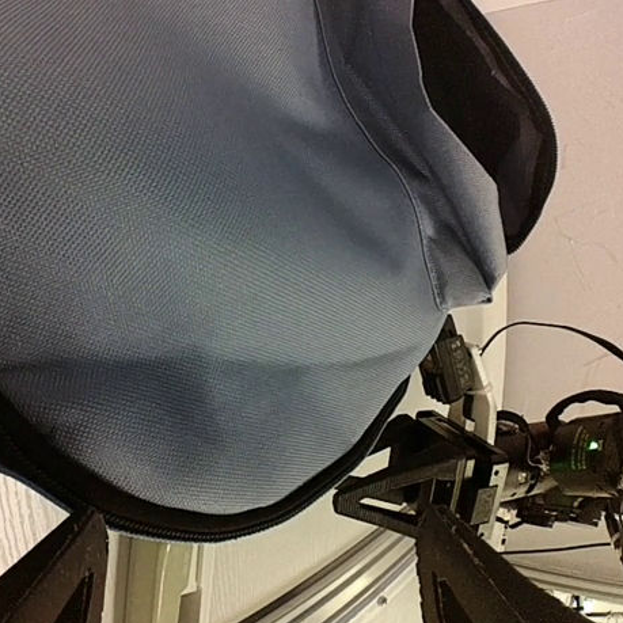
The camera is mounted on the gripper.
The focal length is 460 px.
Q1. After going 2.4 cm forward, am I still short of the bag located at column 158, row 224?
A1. yep

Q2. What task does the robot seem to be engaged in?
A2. Apparently handling or opening a zippered bag.

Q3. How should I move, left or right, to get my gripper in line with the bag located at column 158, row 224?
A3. Easy: left.

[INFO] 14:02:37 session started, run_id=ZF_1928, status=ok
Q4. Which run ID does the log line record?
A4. The log line records the run ID ZF_1928.

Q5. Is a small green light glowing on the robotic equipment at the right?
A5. Yes, it is.

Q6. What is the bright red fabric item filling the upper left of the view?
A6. It's blue-grey, not red; it looks like a fabric bag.

